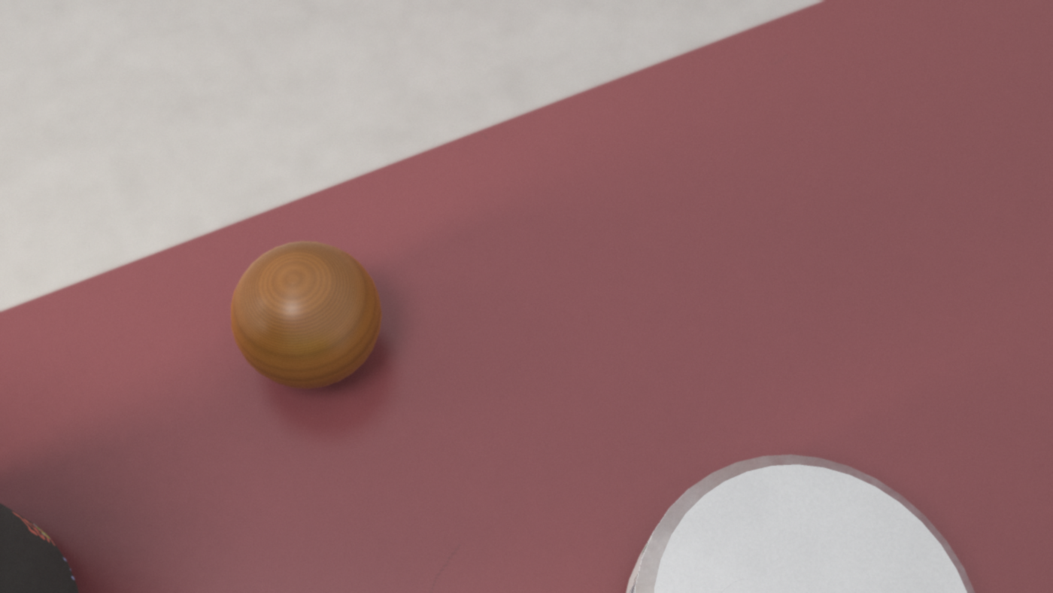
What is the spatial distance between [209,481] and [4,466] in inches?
2.32

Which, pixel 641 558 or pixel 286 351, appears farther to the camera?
pixel 286 351

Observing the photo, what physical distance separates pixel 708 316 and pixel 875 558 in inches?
3.73

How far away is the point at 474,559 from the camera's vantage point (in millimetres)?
263

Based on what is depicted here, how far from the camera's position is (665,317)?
300 millimetres

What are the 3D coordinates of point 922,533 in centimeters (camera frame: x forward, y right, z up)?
(23.5, 9.8, -5.9)

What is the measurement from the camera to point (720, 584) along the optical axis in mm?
227

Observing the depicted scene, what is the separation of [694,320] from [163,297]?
168mm

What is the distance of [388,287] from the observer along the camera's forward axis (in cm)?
30.3

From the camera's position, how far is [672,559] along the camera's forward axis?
0.753 feet

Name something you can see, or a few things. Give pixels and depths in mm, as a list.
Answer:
- ball (305,314): 253 mm

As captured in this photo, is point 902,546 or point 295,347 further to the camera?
point 295,347

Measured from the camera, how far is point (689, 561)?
0.230m

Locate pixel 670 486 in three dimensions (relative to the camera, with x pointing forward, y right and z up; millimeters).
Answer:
(274, 42, -55)

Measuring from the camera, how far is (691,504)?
237 mm

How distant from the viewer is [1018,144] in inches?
13.29

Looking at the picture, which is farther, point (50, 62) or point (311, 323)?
point (50, 62)

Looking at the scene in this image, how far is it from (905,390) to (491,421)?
0.128 meters
